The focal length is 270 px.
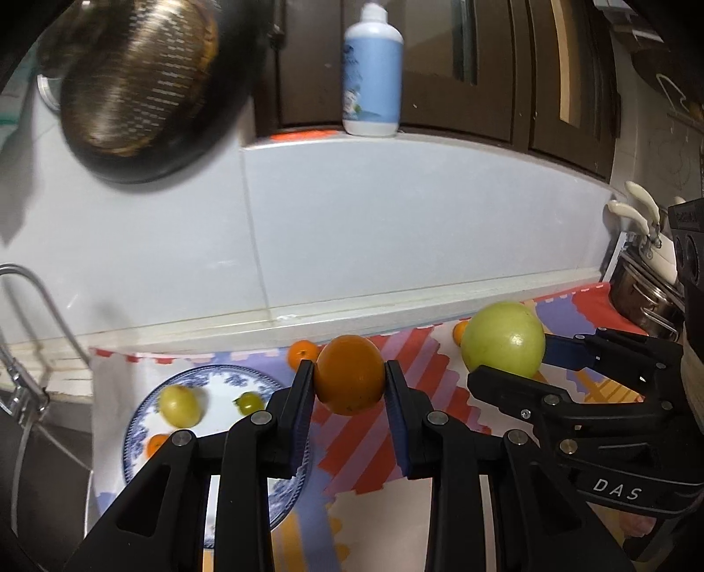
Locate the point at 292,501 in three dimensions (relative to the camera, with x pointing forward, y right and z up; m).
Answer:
(0.181, -0.048, -0.173)

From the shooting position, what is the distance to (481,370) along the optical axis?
122mm

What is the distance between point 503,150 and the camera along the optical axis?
0.928ft

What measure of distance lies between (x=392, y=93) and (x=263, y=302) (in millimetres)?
274

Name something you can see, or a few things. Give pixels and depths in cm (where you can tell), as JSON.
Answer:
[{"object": "orange", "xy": [349, 373], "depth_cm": 11.0}, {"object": "blue-patterned plate", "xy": [141, 422], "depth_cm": 22.3}, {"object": "tabletop", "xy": [108, 425]}]

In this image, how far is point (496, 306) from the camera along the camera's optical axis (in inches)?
5.39

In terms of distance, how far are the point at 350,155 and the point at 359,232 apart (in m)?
0.085

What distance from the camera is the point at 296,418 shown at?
0.275ft

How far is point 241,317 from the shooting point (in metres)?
0.316

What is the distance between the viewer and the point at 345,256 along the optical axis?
0.300 metres

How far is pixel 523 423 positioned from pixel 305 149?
37.2 cm

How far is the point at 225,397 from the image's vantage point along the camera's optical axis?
0.903ft

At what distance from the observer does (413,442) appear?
0.075m

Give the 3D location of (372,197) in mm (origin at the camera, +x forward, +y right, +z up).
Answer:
(266, 25, 105)

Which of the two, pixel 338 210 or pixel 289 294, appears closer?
pixel 338 210

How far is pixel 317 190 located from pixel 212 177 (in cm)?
10.6

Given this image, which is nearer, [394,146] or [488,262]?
[394,146]

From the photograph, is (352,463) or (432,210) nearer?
(352,463)
